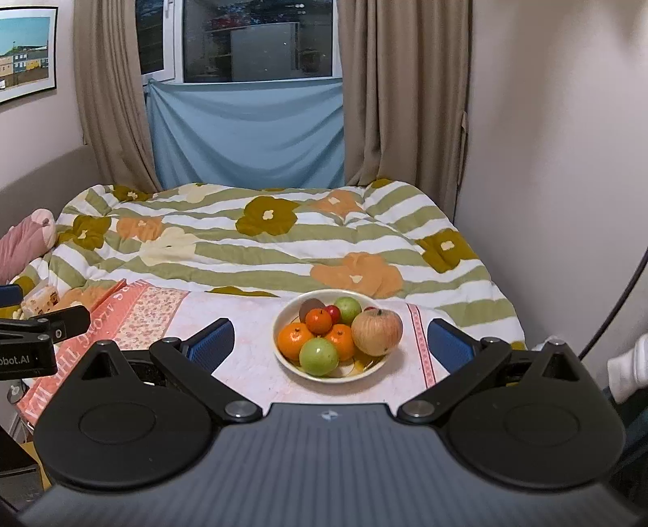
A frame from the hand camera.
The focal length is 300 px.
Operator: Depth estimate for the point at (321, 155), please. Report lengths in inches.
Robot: 63.8 inches or so.
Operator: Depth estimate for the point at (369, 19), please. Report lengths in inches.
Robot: 40.0 inches or so.
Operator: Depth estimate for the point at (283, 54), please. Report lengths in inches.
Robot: 53.3 inches or so.
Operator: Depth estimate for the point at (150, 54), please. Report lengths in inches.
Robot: 48.6 inches or so.
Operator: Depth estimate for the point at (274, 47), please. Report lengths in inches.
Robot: 52.3 inches or so.
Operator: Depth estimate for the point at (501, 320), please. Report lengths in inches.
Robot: 27.3 inches or so.
